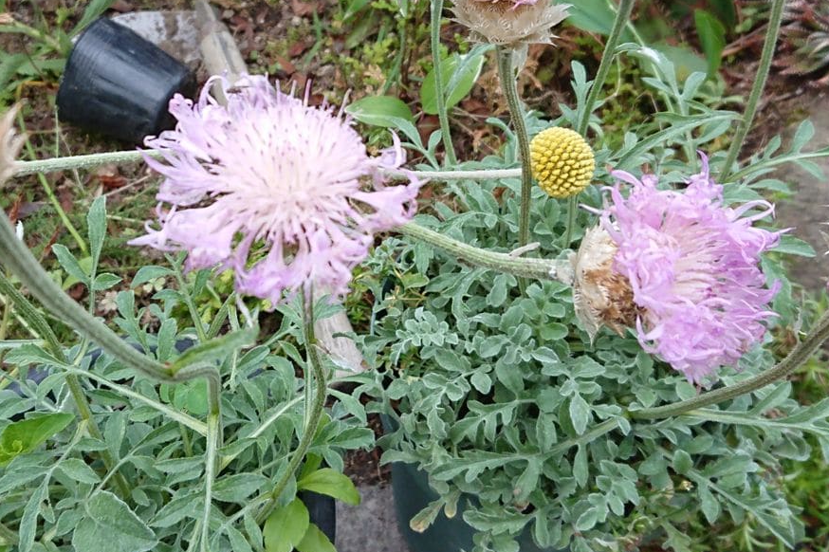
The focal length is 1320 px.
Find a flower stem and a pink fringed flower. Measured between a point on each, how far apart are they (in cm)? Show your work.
Flower stem: at (765, 49), depth ≈ 43.5 cm
Pink fringed flower: at (271, 190), depth ≈ 32.8 cm
Offset across the image ≈ 16.8 cm
Depth offset = 43.5 − 32.8 = 10.7 cm
Total distance = √(offset across the image² + depth offset²) = √(16.8² + 10.7²) = 19.9 cm
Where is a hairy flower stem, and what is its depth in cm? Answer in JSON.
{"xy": [597, 90], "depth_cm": 46.1}
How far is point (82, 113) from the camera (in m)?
0.681
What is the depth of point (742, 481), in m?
0.463
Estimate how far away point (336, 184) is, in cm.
33.2
